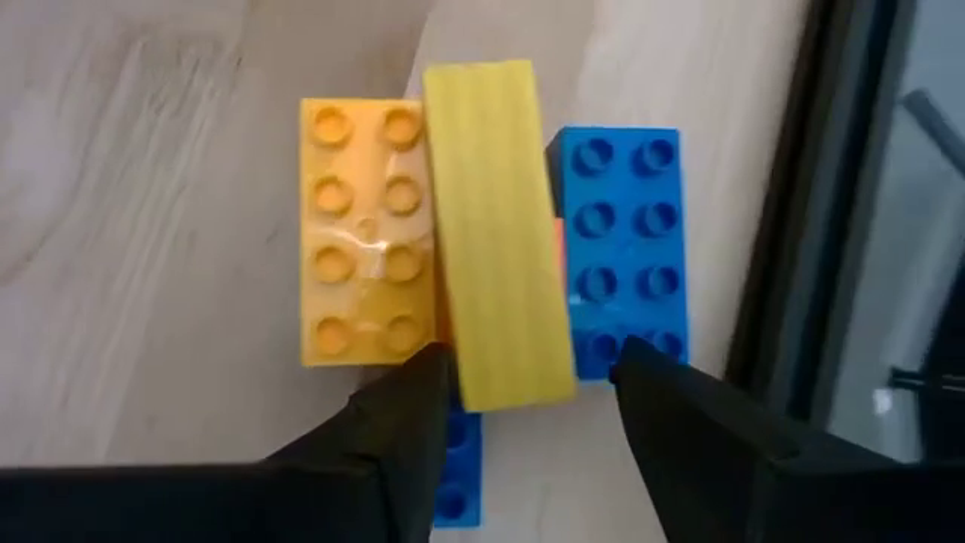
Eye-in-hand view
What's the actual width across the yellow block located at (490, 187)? 23 millimeters
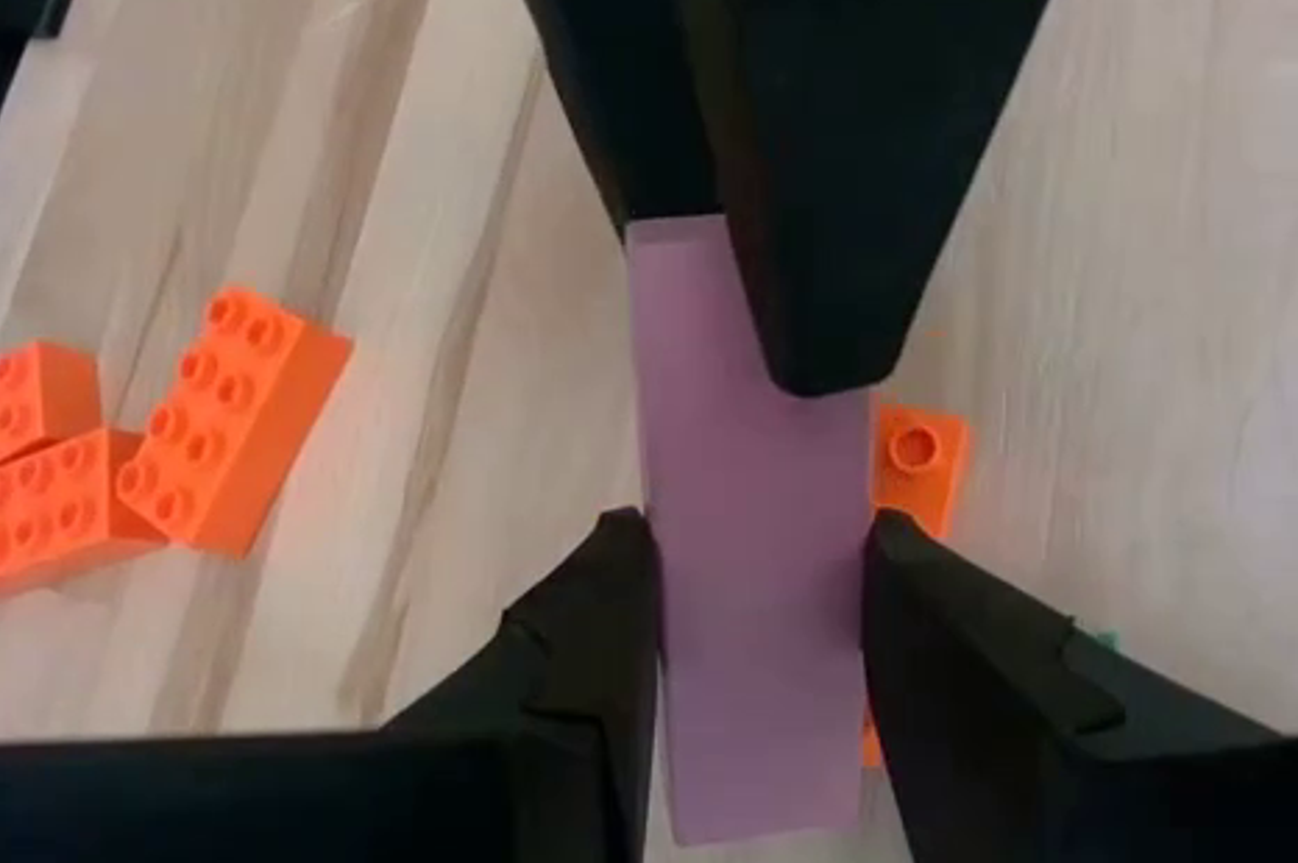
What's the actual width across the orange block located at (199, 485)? 36 millimeters
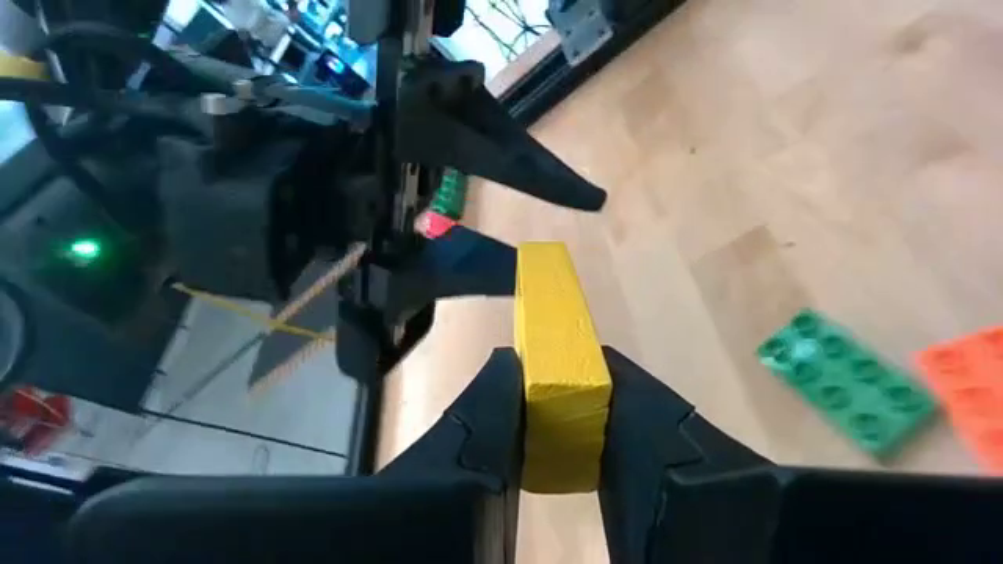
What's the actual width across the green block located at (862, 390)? 31 millimeters
